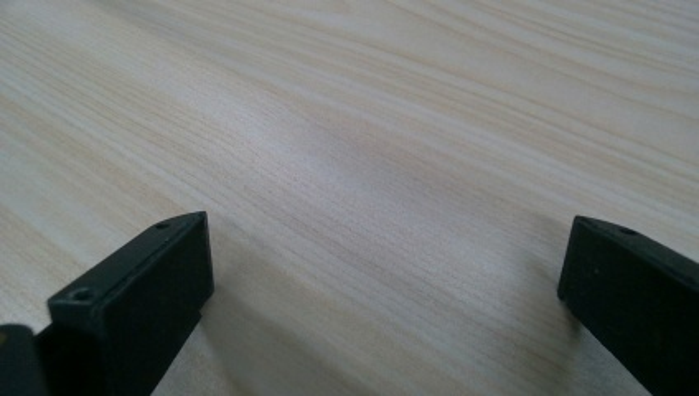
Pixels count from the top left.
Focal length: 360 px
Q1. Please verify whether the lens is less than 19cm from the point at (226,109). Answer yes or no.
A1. Yes

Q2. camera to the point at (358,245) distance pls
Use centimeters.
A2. 10.4

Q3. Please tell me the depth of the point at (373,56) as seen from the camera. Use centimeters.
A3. 13.7

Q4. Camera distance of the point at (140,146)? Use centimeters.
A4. 11.8

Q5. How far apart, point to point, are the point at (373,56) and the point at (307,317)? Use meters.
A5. 0.098

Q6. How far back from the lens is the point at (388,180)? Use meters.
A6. 0.113

